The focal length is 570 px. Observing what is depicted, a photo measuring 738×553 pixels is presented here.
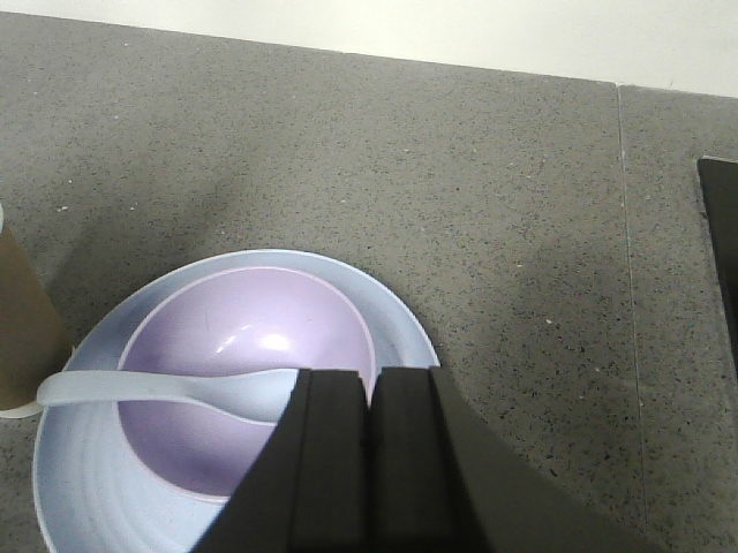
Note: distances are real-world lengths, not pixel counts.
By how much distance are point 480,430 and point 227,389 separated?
0.25 m

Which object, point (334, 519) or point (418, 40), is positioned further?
point (418, 40)

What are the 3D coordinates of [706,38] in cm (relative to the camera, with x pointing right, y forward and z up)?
(30.1, 51.3, 19.5)

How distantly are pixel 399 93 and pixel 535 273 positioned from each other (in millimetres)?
241

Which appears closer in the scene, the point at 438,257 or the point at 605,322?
the point at 605,322

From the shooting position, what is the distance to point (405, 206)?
0.46m

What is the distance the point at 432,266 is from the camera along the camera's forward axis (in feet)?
1.37

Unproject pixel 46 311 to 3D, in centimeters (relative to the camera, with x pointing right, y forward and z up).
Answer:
(-18.3, 33.1, -3.1)

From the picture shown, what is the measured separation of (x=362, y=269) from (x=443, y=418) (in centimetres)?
32.3

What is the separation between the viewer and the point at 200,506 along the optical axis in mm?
307

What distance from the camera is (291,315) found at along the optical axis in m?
0.35

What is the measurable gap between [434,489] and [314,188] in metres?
0.41

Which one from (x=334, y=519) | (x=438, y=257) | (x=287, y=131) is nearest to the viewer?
(x=334, y=519)

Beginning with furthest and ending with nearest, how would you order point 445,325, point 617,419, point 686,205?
point 686,205
point 445,325
point 617,419

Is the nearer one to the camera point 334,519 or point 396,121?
point 334,519

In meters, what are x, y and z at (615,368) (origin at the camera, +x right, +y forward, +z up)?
(0.156, 0.365, -0.070)

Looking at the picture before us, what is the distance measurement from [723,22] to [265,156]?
0.41 m

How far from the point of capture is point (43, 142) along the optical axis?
0.52 meters

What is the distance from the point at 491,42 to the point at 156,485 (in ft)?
1.57

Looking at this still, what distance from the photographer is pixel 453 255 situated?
1.391ft

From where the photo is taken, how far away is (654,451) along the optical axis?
33.1cm

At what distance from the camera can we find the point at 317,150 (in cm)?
50.4

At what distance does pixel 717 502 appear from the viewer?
0.31 metres
